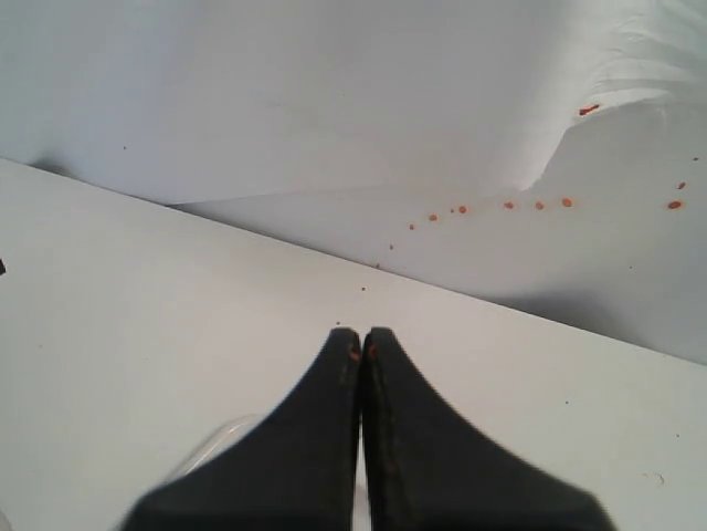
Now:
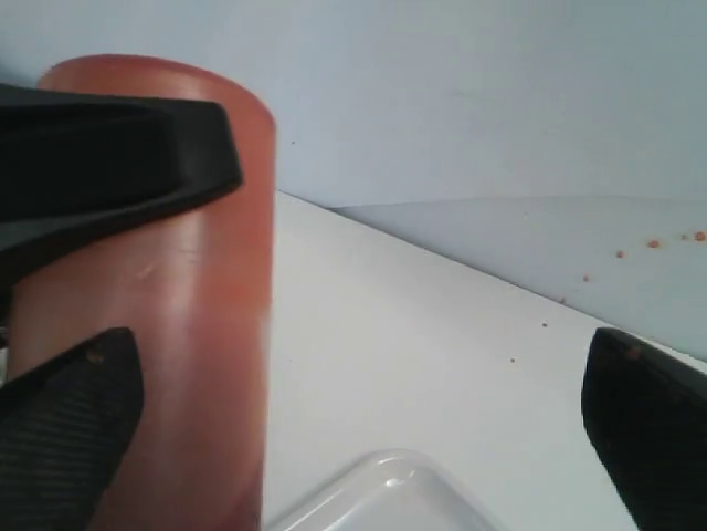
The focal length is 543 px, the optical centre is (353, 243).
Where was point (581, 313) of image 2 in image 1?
[392, 274]
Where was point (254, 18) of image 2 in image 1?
[62, 31]
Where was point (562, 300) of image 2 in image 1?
[377, 265]
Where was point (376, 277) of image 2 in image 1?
[219, 268]
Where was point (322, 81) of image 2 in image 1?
[141, 90]
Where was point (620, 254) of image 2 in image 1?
[412, 227]
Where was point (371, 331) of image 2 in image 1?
[218, 319]
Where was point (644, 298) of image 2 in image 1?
[433, 258]
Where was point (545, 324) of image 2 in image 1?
[364, 288]
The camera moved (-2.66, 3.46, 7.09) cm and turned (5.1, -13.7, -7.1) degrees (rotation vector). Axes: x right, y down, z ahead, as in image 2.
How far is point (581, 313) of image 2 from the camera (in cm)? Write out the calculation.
Match in image 1: (392, 274)
Lens distortion: small
With the camera's turn undone = (392, 274) rotated by (-5.1, 13.7, 7.1) degrees = (521, 339)
Parallax in x = 521 - 581 = -60 px
Pixels from centre = 521 - 353 = 168 px
Depth = (focal length * move right - pixels from centre * move ahead) / parallax = (543 * (-2.66) - 168 * 7.09) / (-60) = (-1444.38 - 1191.12) / (-60) = -2635.5 / (-60) = 43.9 cm
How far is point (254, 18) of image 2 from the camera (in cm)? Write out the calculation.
Match in image 1: (62, 31)
Lens distortion: small
With the camera's turn undone = (62, 31) rotated by (-5.1, 13.7, 7.1) degrees = (240, 77)
Parallax in y = 77 - 18 = 59 px
Pixels from centre = 77 - 243 = -166 px
Depth = (focal length * move down - pixels from centre * move ahead) / parallax = (543 * 3.46 - (-166) * 7.09) / 59 = (1878.78 - (-1176.94)) / 59 = 3055.72 / 59 = 51.8 cm
